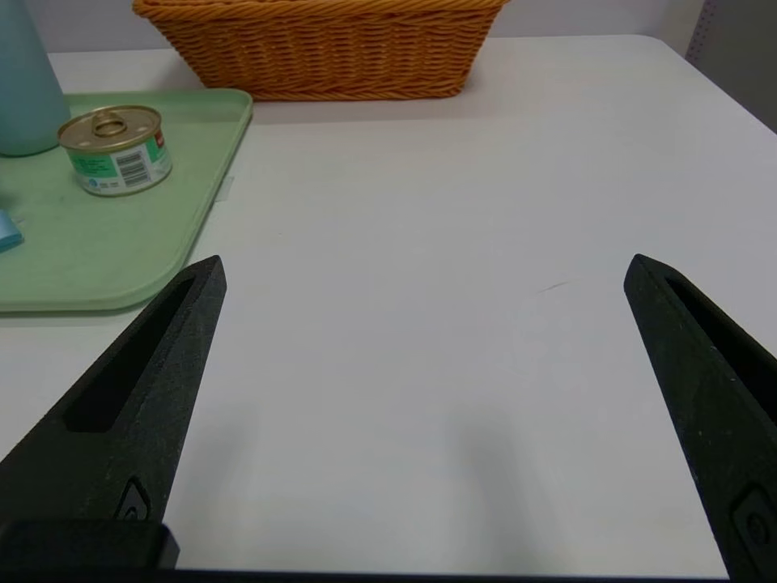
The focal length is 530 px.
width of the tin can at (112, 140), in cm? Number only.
5.7
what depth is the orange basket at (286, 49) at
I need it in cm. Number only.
41.4
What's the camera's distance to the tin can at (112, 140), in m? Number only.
0.326
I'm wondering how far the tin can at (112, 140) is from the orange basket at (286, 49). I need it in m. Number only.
0.160
